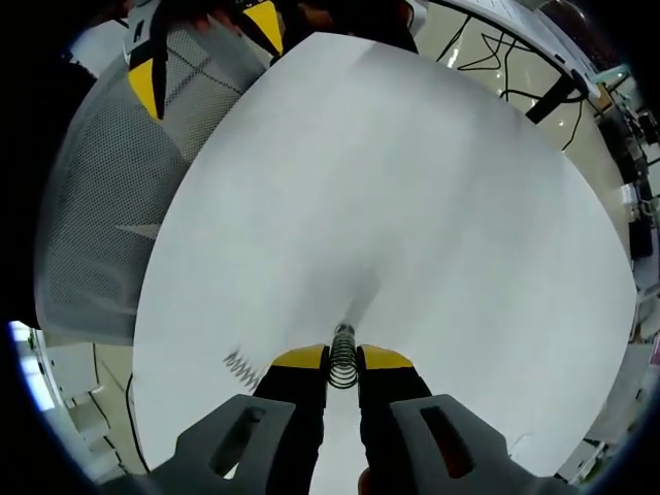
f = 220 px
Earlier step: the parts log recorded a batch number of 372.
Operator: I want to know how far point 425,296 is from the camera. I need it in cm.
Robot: Around 17.3 cm.
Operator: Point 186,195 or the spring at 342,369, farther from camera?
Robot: Point 186,195.
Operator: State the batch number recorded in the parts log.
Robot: 372
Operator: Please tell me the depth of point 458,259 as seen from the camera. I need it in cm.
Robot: Around 17.5 cm.
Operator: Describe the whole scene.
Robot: A gripper with yellow-tipped black jaws holds a metal coil over a white tabletop, where another coil lies to the left. A grey mesh chair is beside the table, and another yellow-tipped tool is visible at the top. Cables and cluttered furniture can be seen around the edges of the room.
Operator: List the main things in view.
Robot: Gripper jaws, metal springs, white tabletop, mesh chair, cables
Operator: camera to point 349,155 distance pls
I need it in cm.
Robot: Around 18.8 cm.
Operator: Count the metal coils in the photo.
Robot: There are two metal coils.
